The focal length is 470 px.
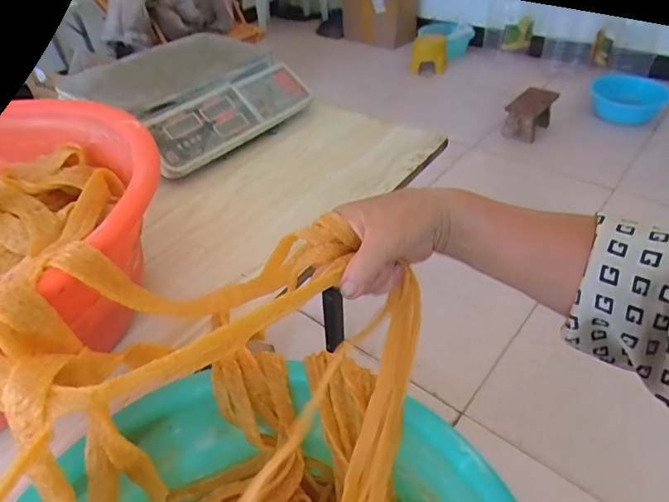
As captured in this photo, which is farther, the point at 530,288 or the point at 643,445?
the point at 643,445

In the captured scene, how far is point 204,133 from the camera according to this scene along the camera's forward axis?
2.587 feet

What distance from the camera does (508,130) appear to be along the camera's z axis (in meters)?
2.259

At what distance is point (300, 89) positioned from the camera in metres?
0.936

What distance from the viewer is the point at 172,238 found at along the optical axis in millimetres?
632

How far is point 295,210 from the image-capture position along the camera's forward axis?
2.252ft

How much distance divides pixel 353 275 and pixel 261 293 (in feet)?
0.328

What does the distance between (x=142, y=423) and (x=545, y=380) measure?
1.056 metres

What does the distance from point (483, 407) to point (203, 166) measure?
92.1 centimetres

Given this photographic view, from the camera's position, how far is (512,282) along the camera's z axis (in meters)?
0.394

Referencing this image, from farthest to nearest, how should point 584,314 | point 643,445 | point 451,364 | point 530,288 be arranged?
point 451,364
point 643,445
point 530,288
point 584,314

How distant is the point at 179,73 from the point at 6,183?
18.93 inches

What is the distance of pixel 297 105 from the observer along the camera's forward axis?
913 mm

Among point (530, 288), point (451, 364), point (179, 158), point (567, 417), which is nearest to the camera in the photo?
point (530, 288)

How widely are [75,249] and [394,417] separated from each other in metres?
0.297

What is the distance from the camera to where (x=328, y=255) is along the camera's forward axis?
36.8 cm

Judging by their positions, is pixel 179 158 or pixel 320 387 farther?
pixel 179 158

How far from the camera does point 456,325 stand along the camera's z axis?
1.296m

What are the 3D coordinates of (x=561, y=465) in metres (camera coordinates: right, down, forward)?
(0.518, 0.489, 1.060)

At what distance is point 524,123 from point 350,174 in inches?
73.56

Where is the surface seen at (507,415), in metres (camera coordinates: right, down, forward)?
(0.438, 0.415, 1.175)

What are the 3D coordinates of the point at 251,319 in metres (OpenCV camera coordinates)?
(-0.060, 0.049, 0.334)

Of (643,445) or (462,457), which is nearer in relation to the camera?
(462,457)
